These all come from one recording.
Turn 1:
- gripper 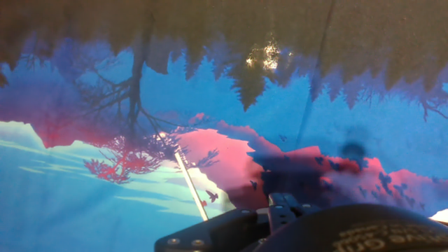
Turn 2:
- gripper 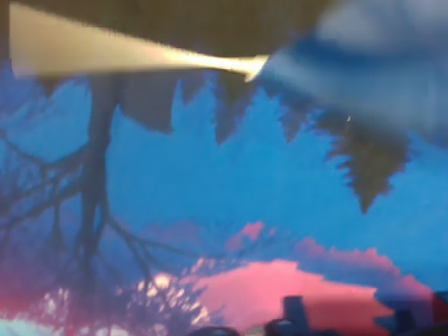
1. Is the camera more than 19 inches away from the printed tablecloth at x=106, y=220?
nope
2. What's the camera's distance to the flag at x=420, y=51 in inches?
12.4 inches
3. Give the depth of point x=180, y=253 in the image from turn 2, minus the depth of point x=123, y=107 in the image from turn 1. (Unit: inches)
-4.3 inches
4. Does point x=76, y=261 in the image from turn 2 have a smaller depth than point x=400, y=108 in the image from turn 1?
yep
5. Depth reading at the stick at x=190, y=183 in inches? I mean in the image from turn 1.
17.3 inches
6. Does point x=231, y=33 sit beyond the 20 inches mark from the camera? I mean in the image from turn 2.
nope
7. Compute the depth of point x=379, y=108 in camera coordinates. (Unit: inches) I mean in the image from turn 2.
12.5 inches
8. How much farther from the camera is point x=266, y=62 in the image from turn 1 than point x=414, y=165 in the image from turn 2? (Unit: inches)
4.0 inches
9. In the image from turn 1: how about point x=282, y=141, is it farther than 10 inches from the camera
yep
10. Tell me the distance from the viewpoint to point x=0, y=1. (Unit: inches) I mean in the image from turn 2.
14.3 inches
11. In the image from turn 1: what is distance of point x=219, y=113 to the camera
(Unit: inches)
16.8 inches
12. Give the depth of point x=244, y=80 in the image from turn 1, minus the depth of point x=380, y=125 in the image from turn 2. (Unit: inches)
4.1 inches
